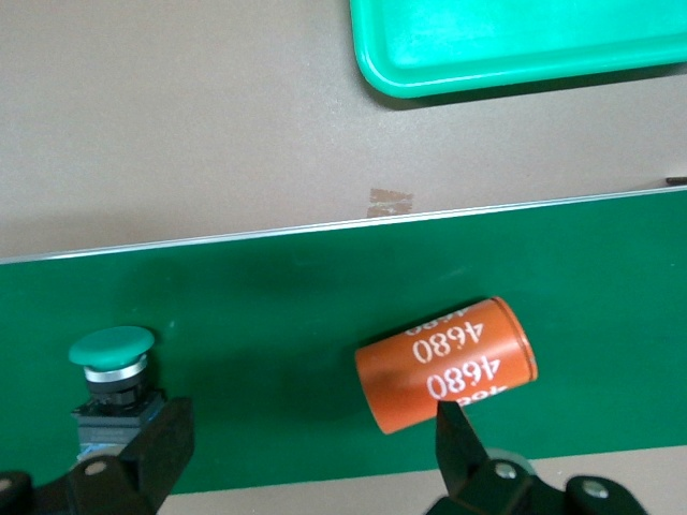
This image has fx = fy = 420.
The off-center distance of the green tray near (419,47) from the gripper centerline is 5.9 cm right.
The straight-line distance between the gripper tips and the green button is 12.1 cm.
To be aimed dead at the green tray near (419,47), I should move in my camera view up.
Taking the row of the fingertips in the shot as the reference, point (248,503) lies below it.
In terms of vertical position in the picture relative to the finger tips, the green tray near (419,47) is further up.
